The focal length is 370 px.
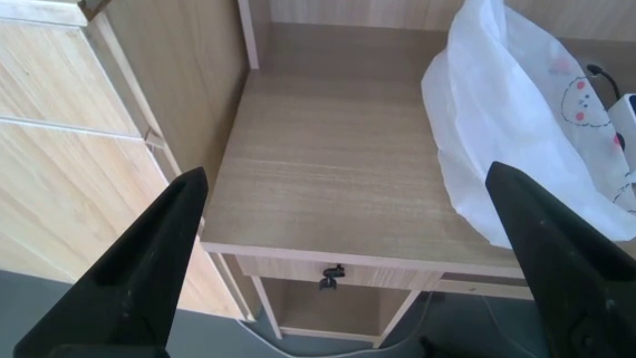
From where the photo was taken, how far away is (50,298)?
1083mm

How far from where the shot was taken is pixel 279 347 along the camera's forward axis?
1008 millimetres

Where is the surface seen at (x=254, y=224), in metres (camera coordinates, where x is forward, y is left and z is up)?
(0.446, 0.077, -0.056)

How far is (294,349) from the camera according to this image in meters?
1.005

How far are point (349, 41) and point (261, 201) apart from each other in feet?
1.186

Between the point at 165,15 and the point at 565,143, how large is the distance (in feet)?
1.425

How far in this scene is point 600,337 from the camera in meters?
0.079

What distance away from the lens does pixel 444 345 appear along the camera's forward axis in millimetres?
1020

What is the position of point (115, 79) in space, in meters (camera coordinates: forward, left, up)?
(0.326, 0.179, 0.087)

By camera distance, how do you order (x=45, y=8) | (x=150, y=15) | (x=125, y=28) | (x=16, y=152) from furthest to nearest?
(x=16, y=152) > (x=150, y=15) > (x=125, y=28) > (x=45, y=8)

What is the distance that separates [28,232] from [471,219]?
76.3cm

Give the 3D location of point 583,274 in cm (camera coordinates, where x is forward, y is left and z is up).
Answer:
(8.4, -5.9, -2.2)

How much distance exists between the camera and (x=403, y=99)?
0.584 metres

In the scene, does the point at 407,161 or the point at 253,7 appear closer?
the point at 407,161

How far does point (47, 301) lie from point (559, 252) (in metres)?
1.359

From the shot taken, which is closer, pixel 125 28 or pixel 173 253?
pixel 173 253

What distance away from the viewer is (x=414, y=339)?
1.028m

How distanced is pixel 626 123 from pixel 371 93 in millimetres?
340

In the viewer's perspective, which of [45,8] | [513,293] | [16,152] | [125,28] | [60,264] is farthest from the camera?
[60,264]

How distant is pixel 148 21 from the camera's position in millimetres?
350

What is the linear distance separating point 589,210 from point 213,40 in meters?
0.485

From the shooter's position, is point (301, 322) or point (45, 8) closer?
point (45, 8)

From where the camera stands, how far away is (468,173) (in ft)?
1.451
